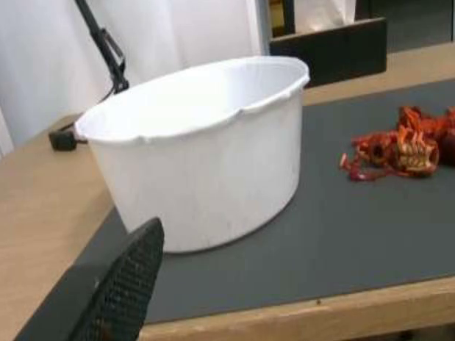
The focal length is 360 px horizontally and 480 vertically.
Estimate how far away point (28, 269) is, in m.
0.346
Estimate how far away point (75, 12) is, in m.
0.840
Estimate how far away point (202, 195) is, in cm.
28.7
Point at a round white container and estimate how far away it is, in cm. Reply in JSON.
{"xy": [200, 145], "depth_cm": 27.2}
